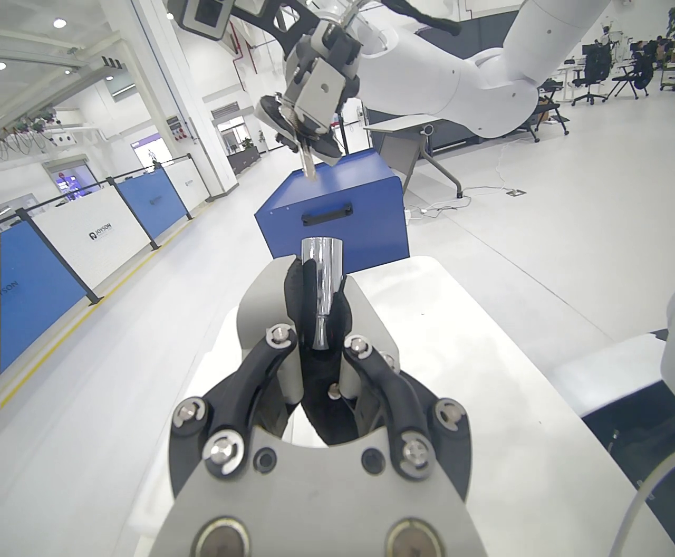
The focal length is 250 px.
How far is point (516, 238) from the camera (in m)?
1.66
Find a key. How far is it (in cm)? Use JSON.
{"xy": [308, 165], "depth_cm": 13.8}
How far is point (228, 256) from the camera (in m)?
2.85
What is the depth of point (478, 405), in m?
0.34
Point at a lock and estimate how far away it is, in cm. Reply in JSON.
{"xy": [321, 274], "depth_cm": 12.0}
